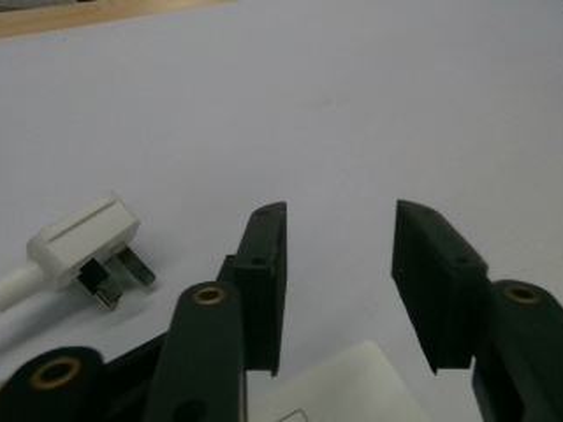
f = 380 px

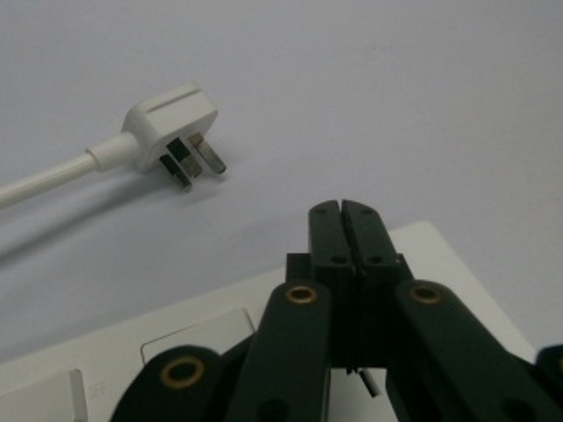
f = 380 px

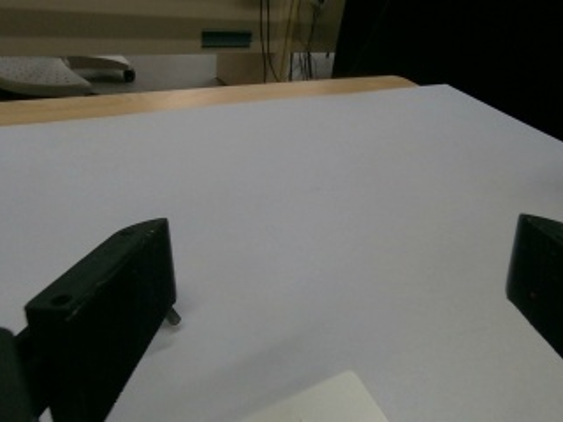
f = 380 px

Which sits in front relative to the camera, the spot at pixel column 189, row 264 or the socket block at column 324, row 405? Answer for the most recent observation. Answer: the socket block at column 324, row 405
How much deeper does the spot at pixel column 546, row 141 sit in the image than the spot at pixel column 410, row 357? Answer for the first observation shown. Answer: approximately 4.1 inches
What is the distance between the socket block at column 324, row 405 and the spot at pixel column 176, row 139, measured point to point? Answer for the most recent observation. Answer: approximately 10.8 inches
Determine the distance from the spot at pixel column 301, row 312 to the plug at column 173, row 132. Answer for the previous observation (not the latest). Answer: approximately 4.3 inches
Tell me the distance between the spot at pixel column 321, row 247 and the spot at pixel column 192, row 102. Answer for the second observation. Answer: approximately 4.0 inches
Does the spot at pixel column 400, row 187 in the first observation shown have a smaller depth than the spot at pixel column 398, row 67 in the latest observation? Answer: yes
